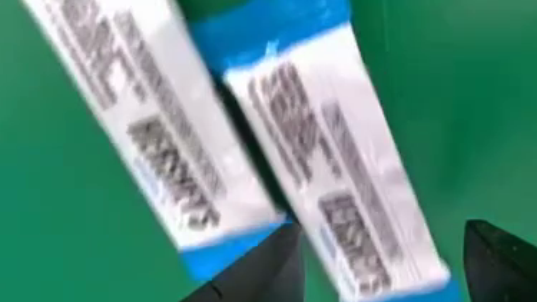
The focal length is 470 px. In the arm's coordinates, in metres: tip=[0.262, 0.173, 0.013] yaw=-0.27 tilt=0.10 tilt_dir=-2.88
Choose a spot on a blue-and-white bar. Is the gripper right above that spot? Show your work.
Blue-and-white bar: pixel (325, 206)
Where the gripper would land: (382, 231)
Error right in the image: about -0.014 m
Error up in the image: about 0.006 m
Image right, in the arm's axes = (cos(yaw), sin(yaw)) = (cos(-0.27), sin(-0.27)) = (0.964, -0.267)
Image up, in the arm's axes = (-sin(yaw), cos(yaw)) = (0.267, 0.964)
Move = error right * image right + error up * image up = -0.014 * (0.964, -0.267) + 0.006 * (0.267, 0.964) = (-0.012, 0.010) m
Target = tip + move = (0.262, 0.173) + (-0.012, 0.010) = (0.250, 0.183) m
Length of the move = sqrt((-0.012)^2 + 0.010^2) = 0.016 m
Lined up (within 0.02 m)? 0.016 < 0.02, so yes
